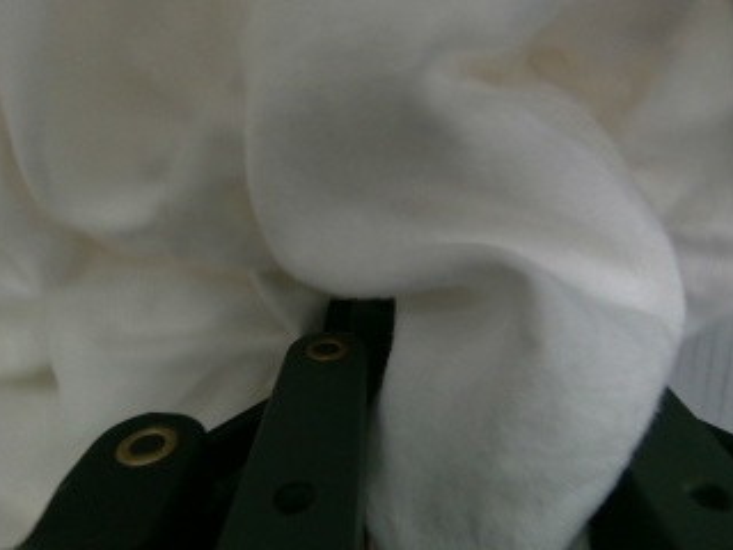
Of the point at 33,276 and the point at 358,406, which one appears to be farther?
the point at 33,276

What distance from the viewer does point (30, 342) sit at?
0.398ft

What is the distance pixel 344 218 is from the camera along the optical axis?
0.089 m

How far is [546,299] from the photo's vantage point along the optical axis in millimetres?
64

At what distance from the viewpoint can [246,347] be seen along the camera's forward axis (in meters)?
0.122

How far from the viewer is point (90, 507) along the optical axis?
5.5 centimetres

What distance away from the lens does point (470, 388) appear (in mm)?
67

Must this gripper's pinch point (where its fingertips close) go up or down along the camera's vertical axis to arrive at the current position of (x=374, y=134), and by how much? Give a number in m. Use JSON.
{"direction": "up", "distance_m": 0.026}

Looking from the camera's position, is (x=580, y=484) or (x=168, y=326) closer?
(x=580, y=484)

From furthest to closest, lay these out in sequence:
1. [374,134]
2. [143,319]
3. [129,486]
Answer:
[143,319]
[374,134]
[129,486]

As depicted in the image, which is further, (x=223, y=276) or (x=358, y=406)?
(x=223, y=276)

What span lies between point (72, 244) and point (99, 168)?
2.2cm

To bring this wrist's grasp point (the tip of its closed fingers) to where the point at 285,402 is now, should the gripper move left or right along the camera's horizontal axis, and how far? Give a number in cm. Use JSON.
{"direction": "left", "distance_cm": 2.9}

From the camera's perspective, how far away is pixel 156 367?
11.8cm

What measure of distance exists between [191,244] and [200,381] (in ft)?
0.106

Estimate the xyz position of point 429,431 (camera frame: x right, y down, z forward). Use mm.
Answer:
(9, 22, 68)

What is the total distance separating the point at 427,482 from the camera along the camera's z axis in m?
0.066

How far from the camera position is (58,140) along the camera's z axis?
0.354ft

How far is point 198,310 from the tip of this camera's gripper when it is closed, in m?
0.059

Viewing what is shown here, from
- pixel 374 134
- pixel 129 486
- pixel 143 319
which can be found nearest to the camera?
pixel 129 486

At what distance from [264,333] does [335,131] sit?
0.185 ft

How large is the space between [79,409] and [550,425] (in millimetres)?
105

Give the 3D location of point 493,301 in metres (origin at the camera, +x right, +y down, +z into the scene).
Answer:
(0.018, 0.004, 0.070)

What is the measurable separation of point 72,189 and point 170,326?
0.036m

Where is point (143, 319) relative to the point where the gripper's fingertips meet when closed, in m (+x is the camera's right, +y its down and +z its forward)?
(-0.070, 0.008, 0.009)

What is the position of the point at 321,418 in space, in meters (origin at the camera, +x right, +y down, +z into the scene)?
(-0.006, 0.018, 0.065)
